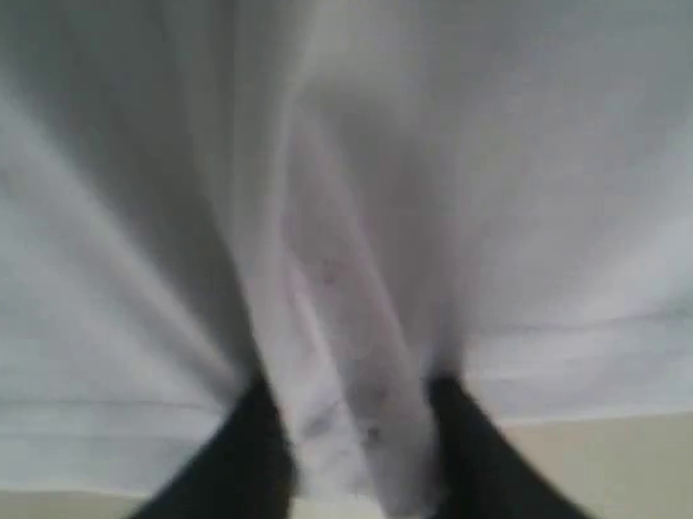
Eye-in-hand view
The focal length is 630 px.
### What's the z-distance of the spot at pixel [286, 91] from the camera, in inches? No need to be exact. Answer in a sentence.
The picture puts the spot at pixel [286, 91] at a depth of 4 inches.

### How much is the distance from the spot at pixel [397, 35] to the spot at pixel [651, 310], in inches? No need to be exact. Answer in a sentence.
The spot at pixel [397, 35] and the spot at pixel [651, 310] sit about 3 inches from each other.

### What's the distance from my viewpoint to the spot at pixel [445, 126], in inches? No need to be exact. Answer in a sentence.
The camera is separated from the spot at pixel [445, 126] by 4 inches.

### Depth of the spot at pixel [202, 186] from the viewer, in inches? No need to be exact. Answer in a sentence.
Relative to the camera, the spot at pixel [202, 186] sits at a depth of 5 inches.

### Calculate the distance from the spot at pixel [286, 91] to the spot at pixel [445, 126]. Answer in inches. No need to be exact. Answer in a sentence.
The spot at pixel [445, 126] lies at a distance from the spot at pixel [286, 91] of about 1 inch.

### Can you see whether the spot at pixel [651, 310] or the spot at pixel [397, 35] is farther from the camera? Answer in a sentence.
As for the spot at pixel [651, 310] and the spot at pixel [397, 35], the farther away is the spot at pixel [651, 310].

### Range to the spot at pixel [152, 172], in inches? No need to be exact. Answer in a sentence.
The spot at pixel [152, 172] has a depth from the camera of 4 inches.

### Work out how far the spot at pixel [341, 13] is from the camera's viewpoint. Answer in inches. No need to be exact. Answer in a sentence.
From where the picture was taken, the spot at pixel [341, 13] is about 4 inches away.

